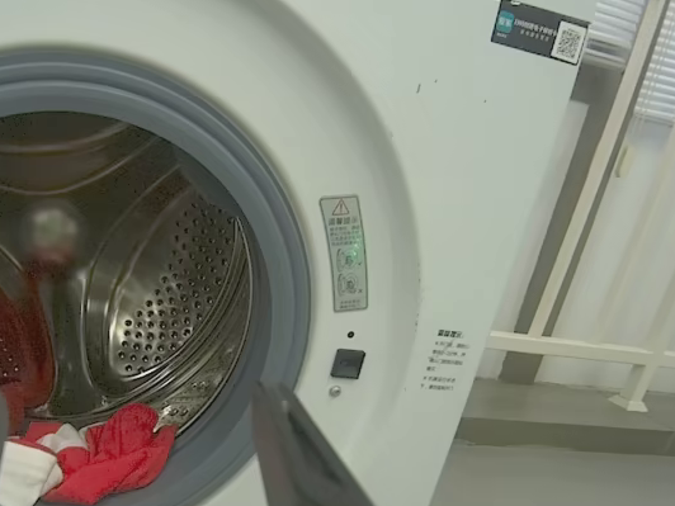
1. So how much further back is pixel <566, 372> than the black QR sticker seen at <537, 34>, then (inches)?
Pixel <566, 372> is 44.6 inches farther back.
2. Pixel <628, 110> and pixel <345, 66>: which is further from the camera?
It would be pixel <628, 110>.
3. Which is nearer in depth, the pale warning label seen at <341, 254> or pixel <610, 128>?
The pale warning label seen at <341, 254> is closest.
